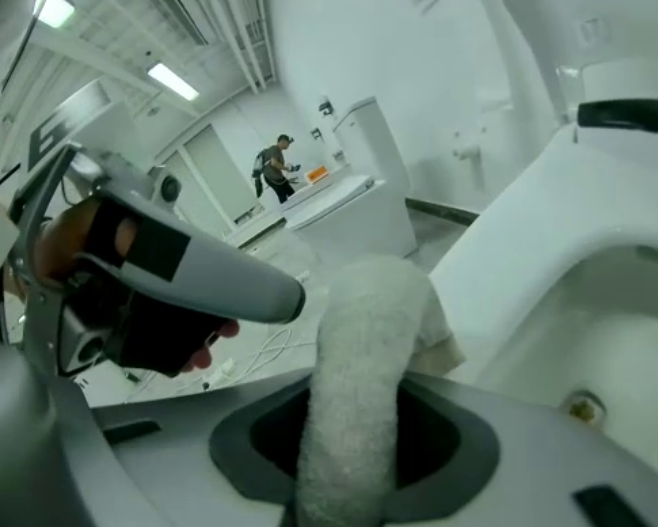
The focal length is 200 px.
distance from camera to the spot at (193, 203)?
[1] 4.06 m [2] 2.70 m [3] 9.17 m [4] 6.10 m
Answer: [1] 4.06 m
is the seat located at (516, 281) behind the cloth located at (354, 429) depth-wise
[1] Yes [2] No
Answer: [1] Yes
Give the depth of the spot at (209, 419) relative to the camera.
[1] 0.05 m [2] 0.03 m
Answer: [1] 0.05 m
Can you estimate how far the seat located at (516, 281) is from the cloth located at (354, 429)?
[1] 0.34 m [2] 0.14 m [3] 0.22 m
Answer: [2] 0.14 m
Give me the depth of the spot at (266, 227).
[1] 2.27 m [2] 3.96 m [3] 1.30 m
Answer: [2] 3.96 m
Camera distance of the spot at (225, 110)?
[1] 5.91 m [2] 10.12 m [3] 17.31 m [4] 3.45 m
Answer: [4] 3.45 m
What's the camera's distance to the spot at (229, 136)?
[1] 0.35 m [2] 3.67 m [3] 1.67 m [4] 0.76 m
Answer: [2] 3.67 m
Could you tell me how far apart the spot at (229, 136) and the spot at (266, 227) really are?
[1] 16.75 m [2] 8.33 m [3] 4.15 m [4] 2.06 m
Answer: [4] 2.06 m
